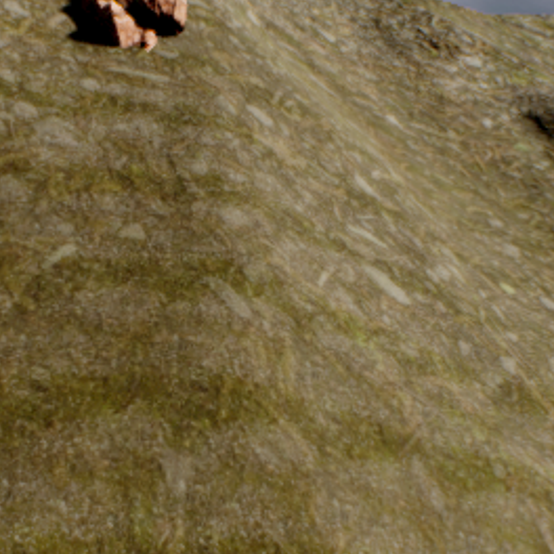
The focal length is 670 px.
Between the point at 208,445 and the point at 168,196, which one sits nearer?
the point at 208,445

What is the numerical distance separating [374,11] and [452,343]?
33.0 m

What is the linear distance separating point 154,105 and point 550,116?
26168 mm

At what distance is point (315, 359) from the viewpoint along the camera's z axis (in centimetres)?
1483

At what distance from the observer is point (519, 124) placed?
37.0 m

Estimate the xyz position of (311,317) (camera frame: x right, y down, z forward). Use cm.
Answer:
(71, 99, 1572)

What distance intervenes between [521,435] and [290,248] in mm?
7442

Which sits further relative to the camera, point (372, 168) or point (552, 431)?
point (372, 168)

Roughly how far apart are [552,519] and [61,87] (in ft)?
53.7

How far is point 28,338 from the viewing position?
41.2 feet

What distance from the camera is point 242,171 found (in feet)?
60.3

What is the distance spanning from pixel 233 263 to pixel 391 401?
15.5 feet

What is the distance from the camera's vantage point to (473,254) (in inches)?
977

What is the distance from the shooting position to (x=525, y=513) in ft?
49.9

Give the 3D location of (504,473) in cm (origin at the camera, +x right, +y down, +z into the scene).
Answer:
(511, 456, 1590)

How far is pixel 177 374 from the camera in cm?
1282

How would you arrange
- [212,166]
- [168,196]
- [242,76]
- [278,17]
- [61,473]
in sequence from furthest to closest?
[278,17] → [242,76] → [212,166] → [168,196] → [61,473]

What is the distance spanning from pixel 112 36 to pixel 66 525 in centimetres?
1559

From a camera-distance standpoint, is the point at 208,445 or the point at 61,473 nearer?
the point at 61,473

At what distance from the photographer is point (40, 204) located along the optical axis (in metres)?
15.2

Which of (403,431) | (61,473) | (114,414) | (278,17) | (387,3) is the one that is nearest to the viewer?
(61,473)

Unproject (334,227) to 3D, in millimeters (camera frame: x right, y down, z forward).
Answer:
(1480, -1301, 19409)

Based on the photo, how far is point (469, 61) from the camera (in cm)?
4344
